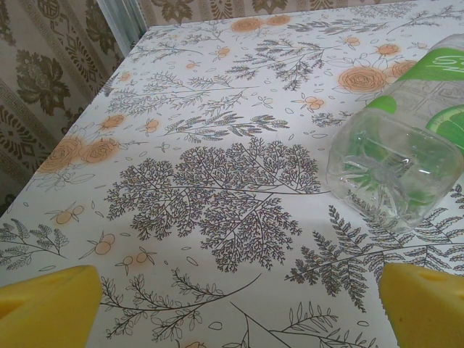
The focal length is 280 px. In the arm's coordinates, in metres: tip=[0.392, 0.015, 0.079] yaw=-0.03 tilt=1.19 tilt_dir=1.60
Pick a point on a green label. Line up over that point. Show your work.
Green label: at (442, 64)
Spot straight below the gripper: (259, 327)
Error right in the image ≈ 0.115 m
Error up in the image ≈ 0.110 m
Image right, in the arm's axes = (cos(yaw), sin(yaw)) = (cos(-0.03), sin(-0.03)) = (1.000, -0.030)
Image up, in the arm's axes = (-sin(yaw), cos(yaw)) = (0.030, 1.000)
Move = error right × image right + error up × image up = 0.115 × (1.000, -0.030) + 0.110 × (0.030, 1.000) = (0.118, 0.107) m
New position = tip + move = (0.392, 0.015) + (0.118, 0.107) = (0.510, 0.122) m
Length of the move = √(0.118² + 0.107²) = 0.159 m
Lined up to begin with (within 0.02 m)? 0.159 ≥ 0.02, so no
